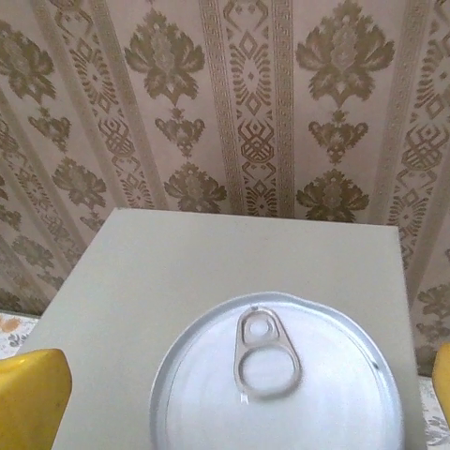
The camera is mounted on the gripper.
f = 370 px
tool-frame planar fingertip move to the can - 0.7 cm to the right, then 2.0 cm down
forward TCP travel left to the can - 1.7 cm
